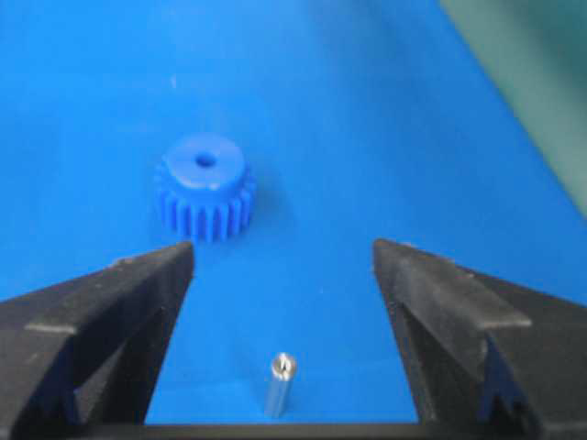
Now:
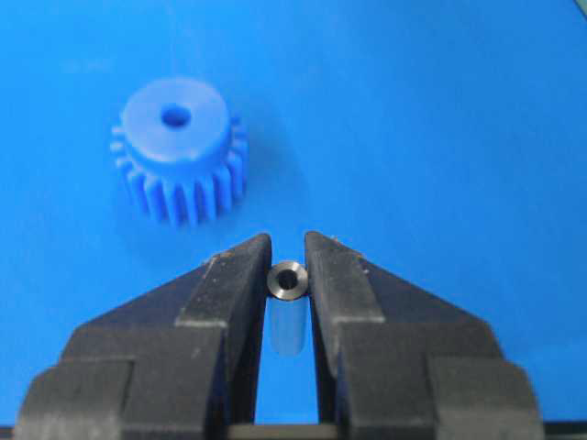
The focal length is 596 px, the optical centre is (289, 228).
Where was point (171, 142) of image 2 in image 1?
[200, 176]
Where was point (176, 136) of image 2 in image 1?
[204, 172]
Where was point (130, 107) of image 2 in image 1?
[173, 150]
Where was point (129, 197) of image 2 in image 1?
[162, 219]
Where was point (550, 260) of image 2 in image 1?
hidden
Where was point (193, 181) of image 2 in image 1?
[213, 206]
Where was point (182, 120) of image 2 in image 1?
[210, 163]
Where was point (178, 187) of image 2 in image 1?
[202, 209]
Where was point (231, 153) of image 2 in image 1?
[243, 190]
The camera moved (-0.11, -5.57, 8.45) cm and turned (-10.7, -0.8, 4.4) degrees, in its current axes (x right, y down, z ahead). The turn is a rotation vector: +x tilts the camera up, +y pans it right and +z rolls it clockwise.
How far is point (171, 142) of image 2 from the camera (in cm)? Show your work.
In image 1: (200, 176)
Lens distortion: small
Corrected for the turn = (200, 176) rotated by (10.7, 0.8, -4.4) degrees = (197, 68)
Disparity in y = 68 - 142 = -74 px
Pixels from centre = 68 - 228 = -160 px
Depth = (focal length * move down - pixels from centre * move ahead) / disparity = (596 * (-5.57) - (-160) * 8.45) / (-74) = (-3319.72 - (-1352)) / (-74) = -1967.72 / (-74) = 26.6 cm
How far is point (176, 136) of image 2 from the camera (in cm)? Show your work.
In image 1: (204, 172)
Lens distortion: small
Corrected for the turn = (204, 172) rotated by (10.7, 0.8, -4.4) degrees = (201, 63)
Disparity in y = 63 - 136 = -73 px
Pixels from centre = 63 - 228 = -165 px
Depth = (focal length * move down - pixels from centre * move ahead) / disparity = (596 * (-5.57) - (-165) * 8.45) / (-73) = (-3319.72 - (-1394.25)) / (-73) = -1925.47 / (-73) = 26.4 cm
